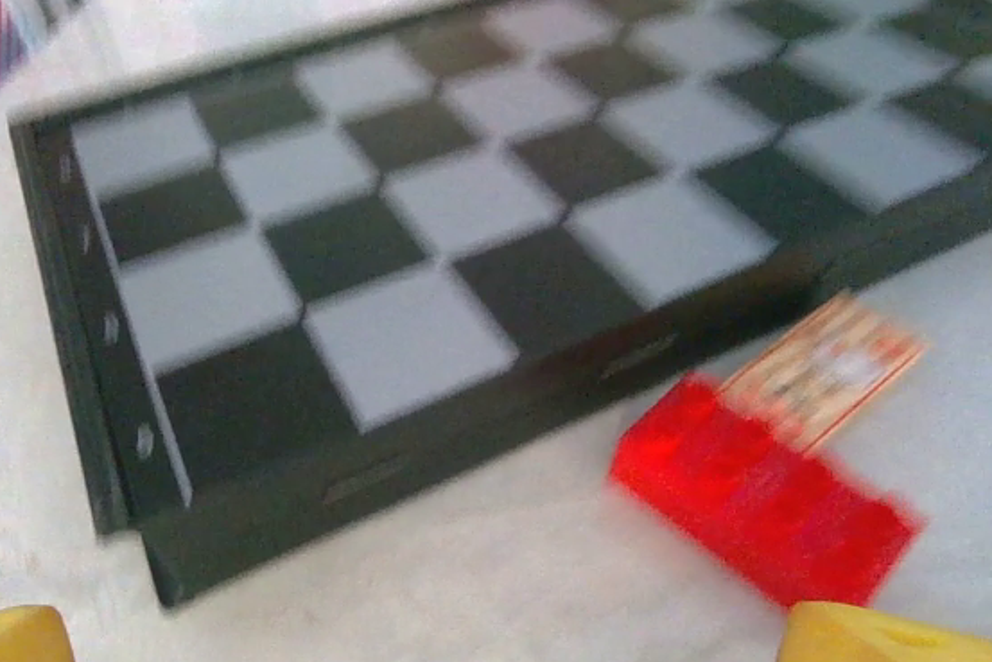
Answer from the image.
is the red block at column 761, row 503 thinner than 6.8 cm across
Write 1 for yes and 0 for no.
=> 1
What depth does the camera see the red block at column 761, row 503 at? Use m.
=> 0.163 m.
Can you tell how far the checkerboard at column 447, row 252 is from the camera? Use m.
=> 0.191 m.
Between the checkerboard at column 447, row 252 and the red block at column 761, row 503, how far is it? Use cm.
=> 10.0 cm.
